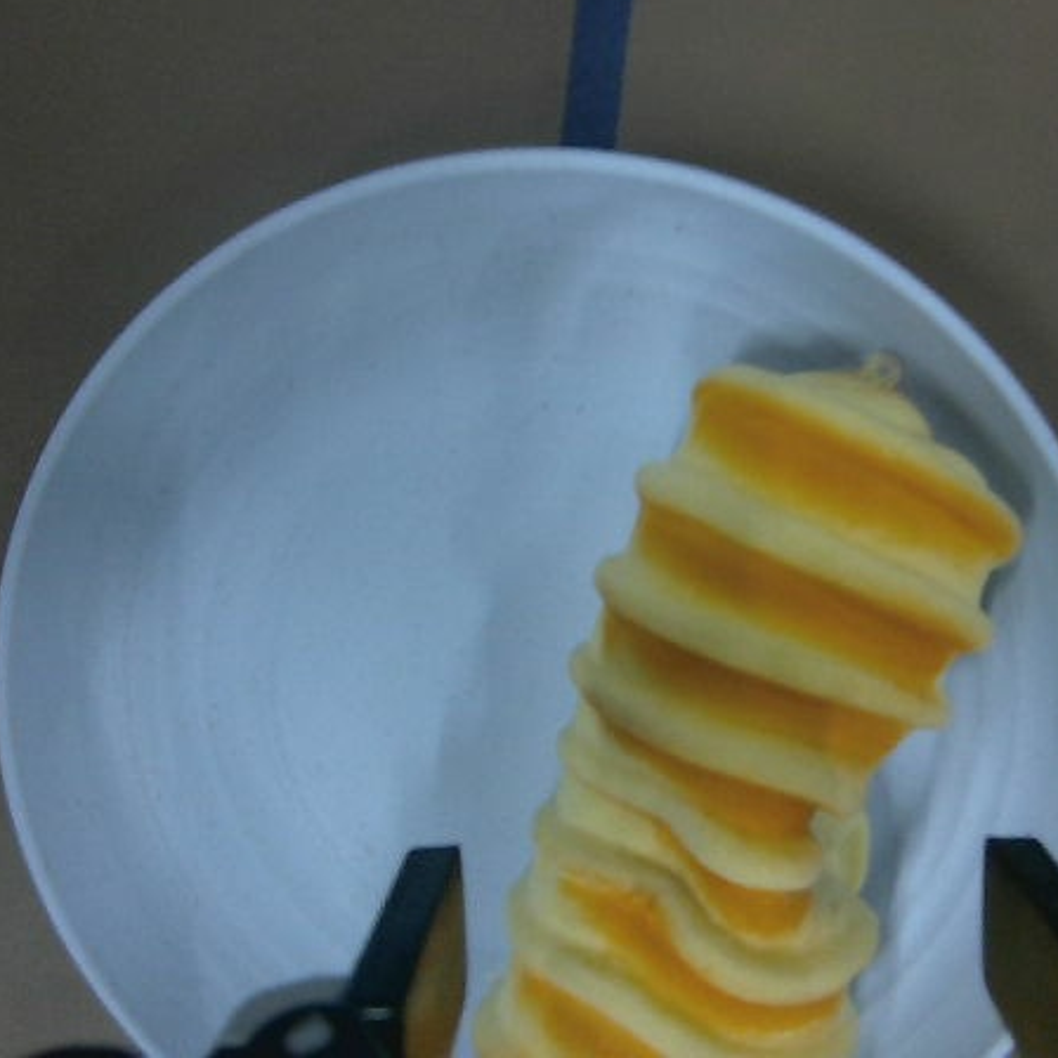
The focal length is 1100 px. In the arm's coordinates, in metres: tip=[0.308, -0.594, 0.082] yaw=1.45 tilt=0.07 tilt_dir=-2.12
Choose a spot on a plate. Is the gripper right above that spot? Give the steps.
Plate: at (327, 504)
Spot straight below the gripper: (716, 791)
Offset right in the image: about -0.083 m
Offset up in the image: about 0.049 m
Image right, in the arm's axes = (cos(yaw), sin(yaw)) = (cos(1.45), sin(1.45)) = (0.121, 0.993)
Image up, in the arm's axes = (-sin(yaw), cos(yaw)) = (-0.993, 0.121)
Move = offset right * image right + offset up * image up = -0.083 * (0.121, 0.993) + 0.049 * (-0.993, 0.121) = (-0.059, -0.076) m
Goal = tip + move = (0.308, -0.594) + (-0.059, -0.076) = (0.249, -0.670) m
Distance to move = sqrt((-0.059)^2 + (-0.076)^2) = 0.096 m
Lined up (within 0.02 m)? 0.096 >= 0.02, so no
